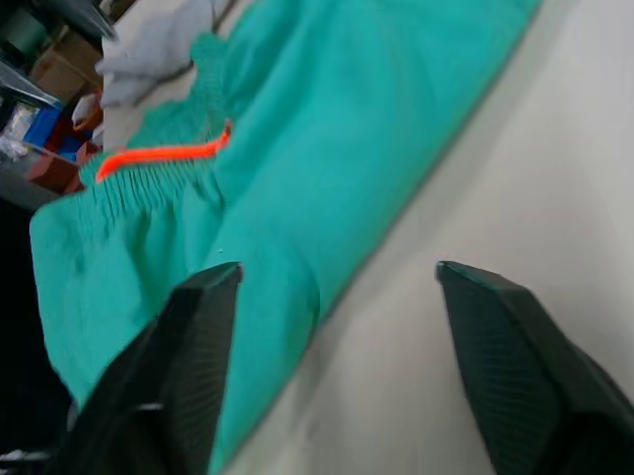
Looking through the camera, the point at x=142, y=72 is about 37.1 cm away.
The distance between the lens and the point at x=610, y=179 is 10.5 cm.
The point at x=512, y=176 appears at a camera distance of 12.0 cm.
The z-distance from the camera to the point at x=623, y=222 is 9.9 cm.
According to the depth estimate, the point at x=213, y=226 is 17.6 cm from the camera.
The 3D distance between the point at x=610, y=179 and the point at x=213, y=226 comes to 14.5 cm.
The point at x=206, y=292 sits 7.7 cm from the camera.
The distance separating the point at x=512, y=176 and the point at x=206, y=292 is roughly 9.7 cm.
